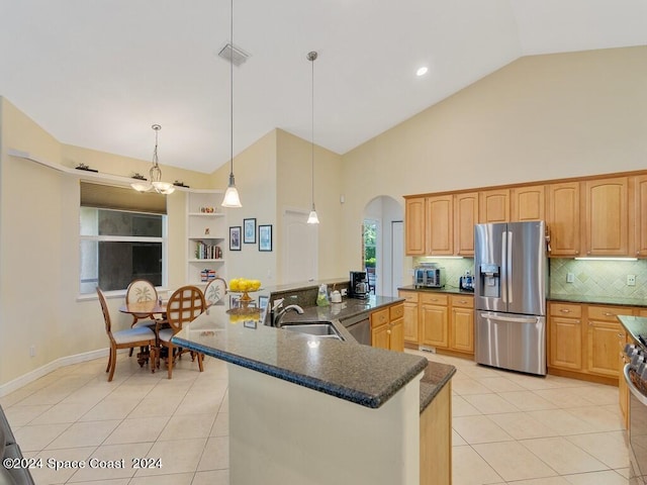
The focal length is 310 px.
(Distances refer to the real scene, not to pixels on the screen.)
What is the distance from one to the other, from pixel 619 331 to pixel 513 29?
11.8 feet

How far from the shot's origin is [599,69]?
379cm

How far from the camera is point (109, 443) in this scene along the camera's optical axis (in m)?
2.41

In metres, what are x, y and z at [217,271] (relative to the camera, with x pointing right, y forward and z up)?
(-1.84, 5.47, -0.50)

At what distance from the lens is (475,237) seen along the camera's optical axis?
4.06 metres

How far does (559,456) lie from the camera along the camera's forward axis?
7.47ft

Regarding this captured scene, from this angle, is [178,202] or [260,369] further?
[178,202]

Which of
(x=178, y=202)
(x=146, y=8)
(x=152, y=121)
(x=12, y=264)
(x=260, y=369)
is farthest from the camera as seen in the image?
(x=178, y=202)

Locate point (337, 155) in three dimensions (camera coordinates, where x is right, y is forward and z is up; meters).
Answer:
(0.26, 5.94, 1.65)

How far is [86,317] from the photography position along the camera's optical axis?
4258 millimetres

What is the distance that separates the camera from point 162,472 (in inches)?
83.6

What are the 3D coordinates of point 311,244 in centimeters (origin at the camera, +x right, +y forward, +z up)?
(-20, 537, -3)

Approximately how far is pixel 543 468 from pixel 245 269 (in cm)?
413

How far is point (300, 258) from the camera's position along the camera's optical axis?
513 centimetres

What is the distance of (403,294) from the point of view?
4.71m

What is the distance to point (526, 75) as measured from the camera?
13.9 ft

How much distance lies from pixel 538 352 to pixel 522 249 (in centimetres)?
121

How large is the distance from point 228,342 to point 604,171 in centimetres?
460

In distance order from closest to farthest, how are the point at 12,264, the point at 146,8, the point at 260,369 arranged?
the point at 260,369, the point at 146,8, the point at 12,264

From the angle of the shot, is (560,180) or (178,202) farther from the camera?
(178,202)

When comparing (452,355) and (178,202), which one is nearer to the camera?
(452,355)

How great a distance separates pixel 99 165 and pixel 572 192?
612 cm

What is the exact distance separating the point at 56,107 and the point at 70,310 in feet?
8.15
